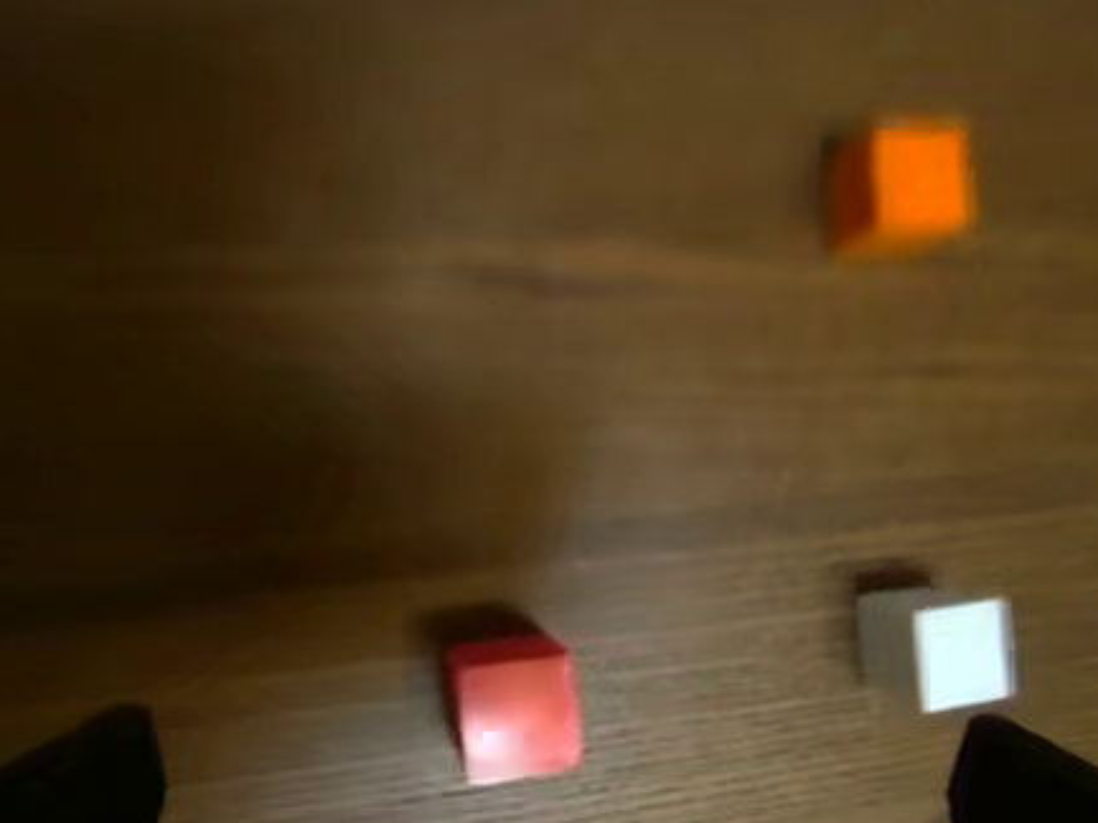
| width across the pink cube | 2.8 centimetres |
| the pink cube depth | 18.2 centimetres |
